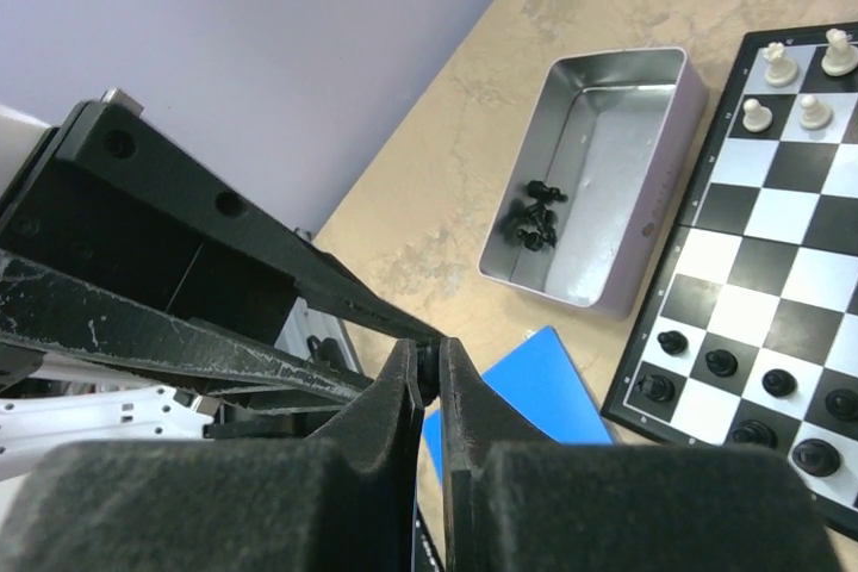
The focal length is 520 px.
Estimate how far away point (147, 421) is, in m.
0.420
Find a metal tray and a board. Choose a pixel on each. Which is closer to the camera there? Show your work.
Metal tray: pixel (620, 106), depth ≈ 42.0 cm
Board: pixel (791, 280), depth ≈ 29.8 cm
Compare the depths: 29.8 < 42.0
Answer: board
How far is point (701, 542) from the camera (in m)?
0.030
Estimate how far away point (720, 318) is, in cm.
31.9
